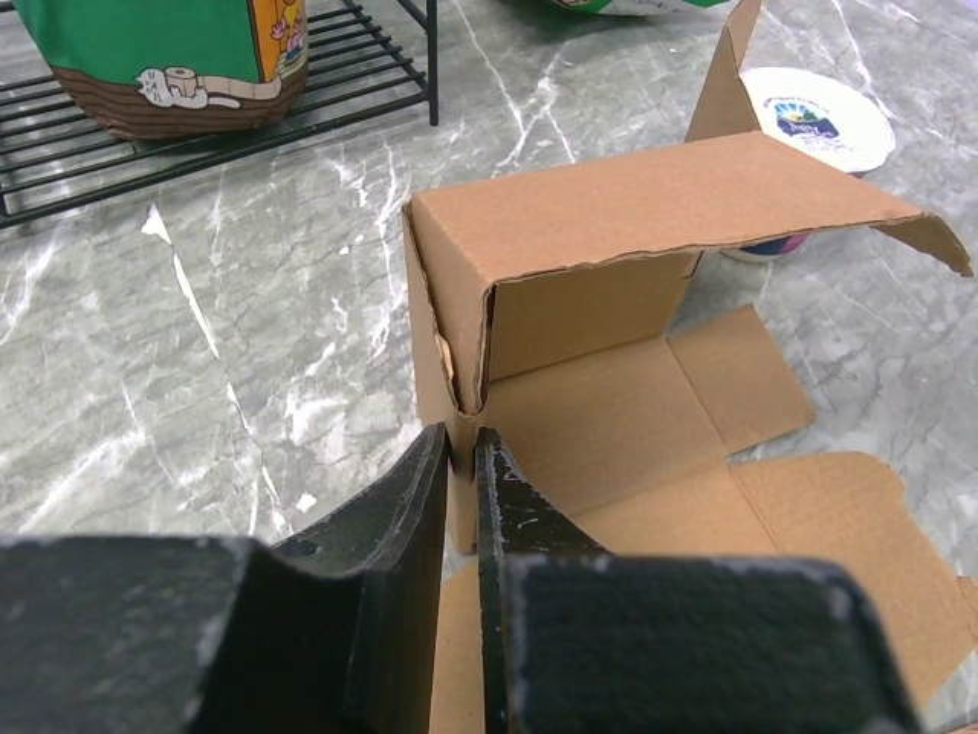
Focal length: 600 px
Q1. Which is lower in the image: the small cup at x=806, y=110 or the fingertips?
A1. The fingertips.

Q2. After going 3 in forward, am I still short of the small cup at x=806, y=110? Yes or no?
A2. Yes.

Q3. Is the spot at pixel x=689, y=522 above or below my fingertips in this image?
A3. Below.

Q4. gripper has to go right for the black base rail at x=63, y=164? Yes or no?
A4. No.

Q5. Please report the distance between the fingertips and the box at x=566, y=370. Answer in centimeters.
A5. 10.3 cm.

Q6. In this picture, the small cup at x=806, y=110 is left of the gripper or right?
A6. Right.

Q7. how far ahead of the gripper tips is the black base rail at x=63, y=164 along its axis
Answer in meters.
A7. 0.182 m.

